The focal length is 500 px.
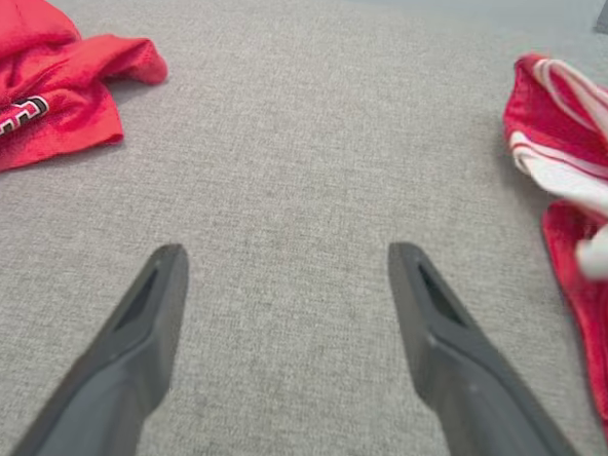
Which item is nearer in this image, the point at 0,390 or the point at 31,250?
the point at 0,390

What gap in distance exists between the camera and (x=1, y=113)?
0.21 m

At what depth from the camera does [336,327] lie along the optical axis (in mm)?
179

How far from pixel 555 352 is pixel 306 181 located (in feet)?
0.39

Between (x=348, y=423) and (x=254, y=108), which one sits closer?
(x=348, y=423)

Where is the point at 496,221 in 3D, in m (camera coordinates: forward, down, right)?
(0.217, -0.003, 0.083)

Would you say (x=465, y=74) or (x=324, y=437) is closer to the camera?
(x=324, y=437)

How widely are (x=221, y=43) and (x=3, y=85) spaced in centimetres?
15.1

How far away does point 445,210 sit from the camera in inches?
8.65

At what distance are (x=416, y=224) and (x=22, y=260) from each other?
157 millimetres

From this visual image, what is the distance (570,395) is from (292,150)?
0.502 feet

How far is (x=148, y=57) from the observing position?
0.26 m

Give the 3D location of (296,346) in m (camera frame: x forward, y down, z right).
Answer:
(0.173, 0.041, -0.003)

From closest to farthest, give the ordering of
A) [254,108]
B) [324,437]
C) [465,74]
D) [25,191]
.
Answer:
[324,437] → [25,191] → [254,108] → [465,74]

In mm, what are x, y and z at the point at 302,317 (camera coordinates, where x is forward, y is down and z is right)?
(180, 32, -1)

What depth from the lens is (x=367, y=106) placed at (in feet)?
0.91

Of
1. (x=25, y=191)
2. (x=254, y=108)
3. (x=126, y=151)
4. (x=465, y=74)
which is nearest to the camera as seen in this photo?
(x=25, y=191)

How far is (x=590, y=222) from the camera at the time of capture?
0.685ft

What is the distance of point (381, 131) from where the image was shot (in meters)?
0.26

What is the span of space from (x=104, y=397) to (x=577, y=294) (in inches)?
6.83

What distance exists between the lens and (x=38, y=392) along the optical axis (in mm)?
159

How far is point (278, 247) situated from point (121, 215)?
0.07 metres

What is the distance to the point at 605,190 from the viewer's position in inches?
7.65
